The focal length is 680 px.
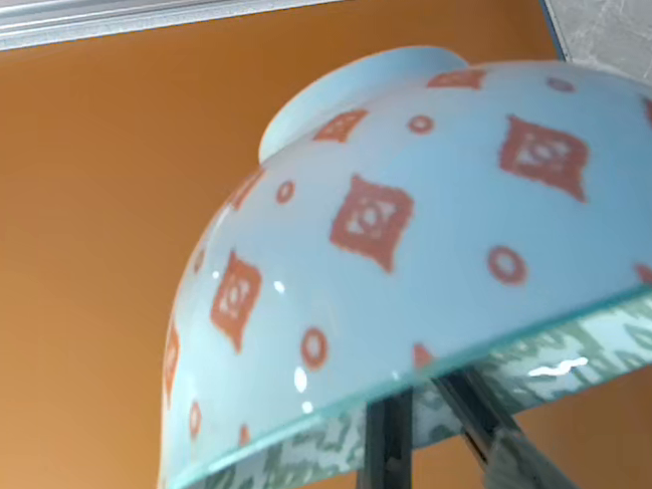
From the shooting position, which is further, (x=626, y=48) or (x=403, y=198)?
(x=626, y=48)

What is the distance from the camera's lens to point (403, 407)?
0.179 meters

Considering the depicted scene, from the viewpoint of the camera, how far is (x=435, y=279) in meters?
0.096

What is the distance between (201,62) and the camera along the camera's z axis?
714 millimetres

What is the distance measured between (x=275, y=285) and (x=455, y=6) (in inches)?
29.83

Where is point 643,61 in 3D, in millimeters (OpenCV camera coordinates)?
(283, -161, 653)

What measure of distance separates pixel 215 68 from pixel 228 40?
3.5 centimetres

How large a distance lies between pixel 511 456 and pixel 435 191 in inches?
1.26

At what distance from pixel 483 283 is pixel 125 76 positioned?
665 mm

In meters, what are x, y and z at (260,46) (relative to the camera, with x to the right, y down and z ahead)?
(-0.073, -0.208, 0.733)

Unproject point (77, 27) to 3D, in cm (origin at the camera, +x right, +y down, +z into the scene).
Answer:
(-26.7, -21.6, 67.1)

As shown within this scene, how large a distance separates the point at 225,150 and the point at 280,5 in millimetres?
173

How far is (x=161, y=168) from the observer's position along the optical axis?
690 millimetres

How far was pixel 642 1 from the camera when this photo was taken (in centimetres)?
63.2

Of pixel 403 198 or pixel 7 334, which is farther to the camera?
pixel 7 334

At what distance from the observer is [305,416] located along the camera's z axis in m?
0.100

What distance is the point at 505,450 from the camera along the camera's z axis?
0.098 meters

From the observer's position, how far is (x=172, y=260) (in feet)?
2.238

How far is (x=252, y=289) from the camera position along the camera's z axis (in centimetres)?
11.3

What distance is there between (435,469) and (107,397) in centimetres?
31.2
